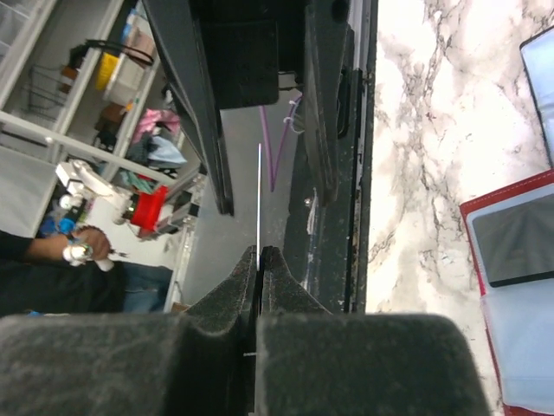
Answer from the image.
### Depth-wise, which is further back, the spot at (177,40) or the spot at (502,178)? Use a full sentence.
Of the two, the spot at (177,40) and the spot at (502,178), the farther is the spot at (502,178).

### How far does the camera sit from the spot at (282,380)? Use a full sentence.
From the lens, the spot at (282,380) is about 30 millimetres away.

### Tell me whether the spot at (360,307) is closer to the camera than the spot at (475,200). True or false?
false

### Is the spot at (292,94) less than 300 millimetres out from the lens? True or false?
false

### From this vantage point, how far off is the spot at (250,240)? Use a full sentence.
Along the camera's viewing axis, the spot at (250,240) is 583 millimetres out.

### I need the actual distance from the spot at (292,94) to the spot at (177,40), not the on-screen one. Use a full sentence.
As the crow flies, the spot at (292,94) to the spot at (177,40) is 513 millimetres.

### need distance the spot at (475,200) to the spot at (360,307)
Use a full sentence.
The actual distance between the spot at (475,200) and the spot at (360,307) is close to 155 millimetres.

### how far between the spot at (282,380) and the spot at (250,240)
Use a full sentence.
The spot at (282,380) and the spot at (250,240) sit about 556 millimetres from each other.

